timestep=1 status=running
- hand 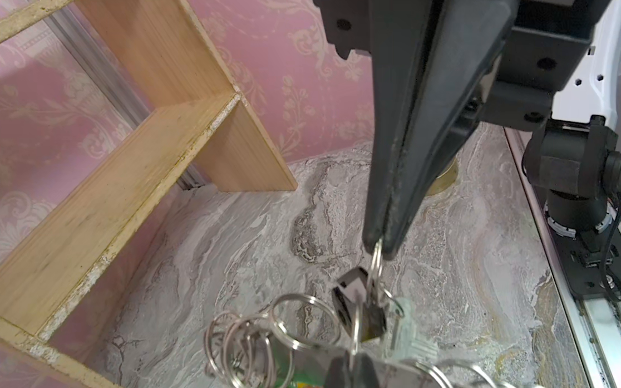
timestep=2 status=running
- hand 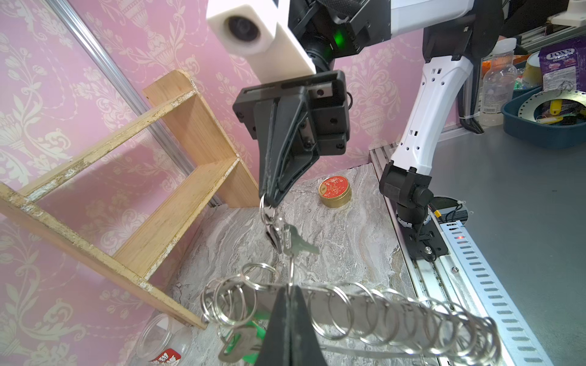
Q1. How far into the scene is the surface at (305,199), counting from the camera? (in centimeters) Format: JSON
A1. {"estimate_cm": 71.4}

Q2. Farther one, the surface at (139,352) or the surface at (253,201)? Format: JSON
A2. {"estimate": "surface at (253,201)"}

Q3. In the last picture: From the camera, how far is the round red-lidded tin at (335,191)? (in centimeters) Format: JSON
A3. {"estimate_cm": 62.8}

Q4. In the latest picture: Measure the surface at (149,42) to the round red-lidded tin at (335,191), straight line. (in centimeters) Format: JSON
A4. {"estimate_cm": 71.6}

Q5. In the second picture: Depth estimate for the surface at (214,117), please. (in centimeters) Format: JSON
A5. {"estimate_cm": 59.0}

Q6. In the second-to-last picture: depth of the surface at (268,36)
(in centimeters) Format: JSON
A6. {"estimate_cm": 69.2}

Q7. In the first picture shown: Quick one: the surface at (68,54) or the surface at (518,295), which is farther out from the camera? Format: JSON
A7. {"estimate": "surface at (68,54)"}

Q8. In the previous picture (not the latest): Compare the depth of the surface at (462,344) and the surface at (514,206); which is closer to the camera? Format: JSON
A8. {"estimate": "surface at (462,344)"}

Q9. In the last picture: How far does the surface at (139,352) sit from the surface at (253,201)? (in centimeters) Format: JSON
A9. {"estimate_cm": 47.1}

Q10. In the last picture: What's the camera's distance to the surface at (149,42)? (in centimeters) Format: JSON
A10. {"estimate_cm": 63.4}

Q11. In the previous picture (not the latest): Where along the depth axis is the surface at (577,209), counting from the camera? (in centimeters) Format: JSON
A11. {"estimate_cm": 38.9}

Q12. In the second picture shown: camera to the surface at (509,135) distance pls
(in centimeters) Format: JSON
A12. {"estimate_cm": 54.9}

